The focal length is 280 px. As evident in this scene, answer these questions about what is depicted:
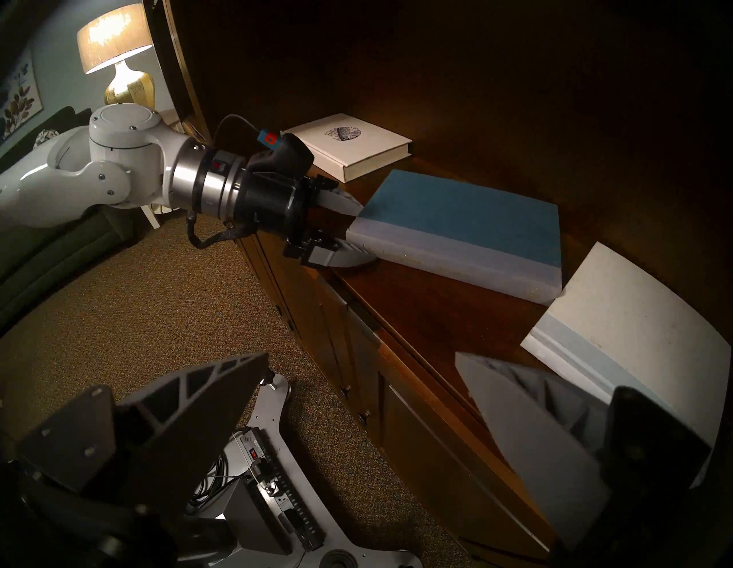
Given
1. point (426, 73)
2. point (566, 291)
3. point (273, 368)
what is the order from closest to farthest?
point (566, 291)
point (426, 73)
point (273, 368)

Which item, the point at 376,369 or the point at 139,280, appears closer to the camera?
the point at 376,369

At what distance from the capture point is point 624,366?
8.22 inches

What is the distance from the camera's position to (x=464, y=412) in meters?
0.228

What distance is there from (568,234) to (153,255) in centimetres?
197.1

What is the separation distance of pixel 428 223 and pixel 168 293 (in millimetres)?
1502

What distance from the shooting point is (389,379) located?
0.301 meters

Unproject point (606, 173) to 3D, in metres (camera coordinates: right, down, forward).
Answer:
(0.286, -0.127, 0.275)

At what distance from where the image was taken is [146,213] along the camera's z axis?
1674mm

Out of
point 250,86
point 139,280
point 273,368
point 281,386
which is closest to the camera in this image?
point 250,86

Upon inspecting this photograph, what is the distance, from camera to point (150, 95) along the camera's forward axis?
4.360 feet

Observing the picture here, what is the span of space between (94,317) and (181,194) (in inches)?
64.01

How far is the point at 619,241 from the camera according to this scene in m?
0.298

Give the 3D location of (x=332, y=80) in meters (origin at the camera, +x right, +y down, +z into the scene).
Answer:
(-0.063, -0.439, 0.565)

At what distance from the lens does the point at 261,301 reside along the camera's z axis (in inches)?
50.84

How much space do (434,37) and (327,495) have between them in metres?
1.116

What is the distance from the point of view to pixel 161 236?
5.531 feet

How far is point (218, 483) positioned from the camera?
0.721 metres

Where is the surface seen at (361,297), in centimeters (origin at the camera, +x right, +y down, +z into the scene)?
(0.0, 1.7, 30.7)

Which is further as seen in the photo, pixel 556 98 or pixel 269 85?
pixel 269 85

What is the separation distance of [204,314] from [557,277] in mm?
1378

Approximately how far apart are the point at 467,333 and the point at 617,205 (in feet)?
0.808
